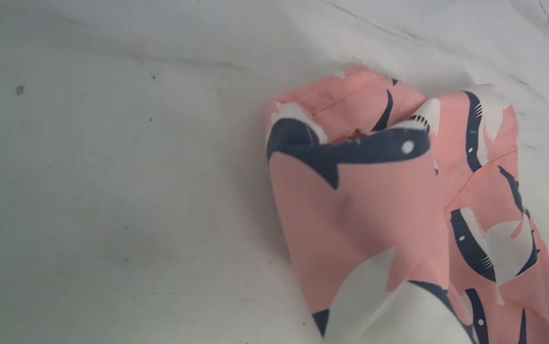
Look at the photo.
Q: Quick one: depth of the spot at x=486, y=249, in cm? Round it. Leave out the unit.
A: 21
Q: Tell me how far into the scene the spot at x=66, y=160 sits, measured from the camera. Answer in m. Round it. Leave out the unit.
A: 0.13
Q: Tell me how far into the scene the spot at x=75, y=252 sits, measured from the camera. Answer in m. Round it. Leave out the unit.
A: 0.13
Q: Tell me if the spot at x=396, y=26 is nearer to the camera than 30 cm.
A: Yes.
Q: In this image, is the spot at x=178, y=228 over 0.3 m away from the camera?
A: No.
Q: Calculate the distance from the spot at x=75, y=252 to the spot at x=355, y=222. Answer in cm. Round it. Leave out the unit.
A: 11
